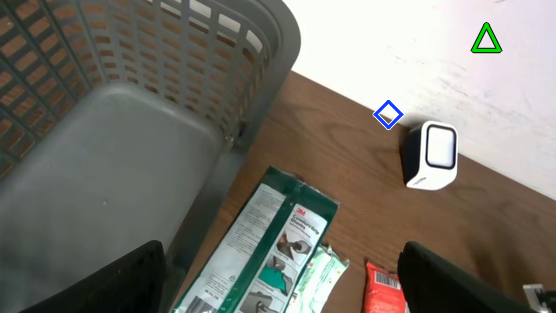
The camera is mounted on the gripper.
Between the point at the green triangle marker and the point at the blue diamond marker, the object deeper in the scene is the point at the blue diamond marker.
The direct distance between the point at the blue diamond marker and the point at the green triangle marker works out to 23.6 centimeters.
